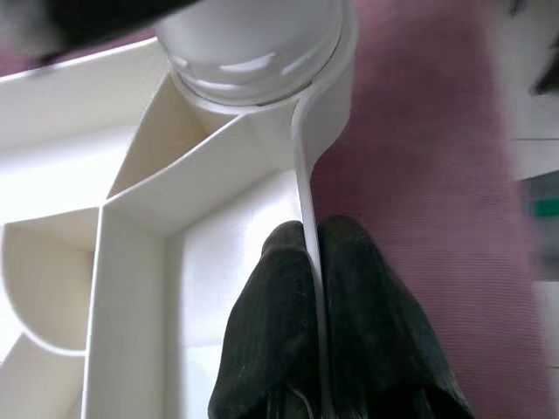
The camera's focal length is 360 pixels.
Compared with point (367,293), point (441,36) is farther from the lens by 13.3 centimetres.
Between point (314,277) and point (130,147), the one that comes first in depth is point (314,277).
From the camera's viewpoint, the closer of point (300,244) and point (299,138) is point (300,244).
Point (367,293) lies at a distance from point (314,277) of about 1.2 centimetres.
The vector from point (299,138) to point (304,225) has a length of 3.0 centimetres.
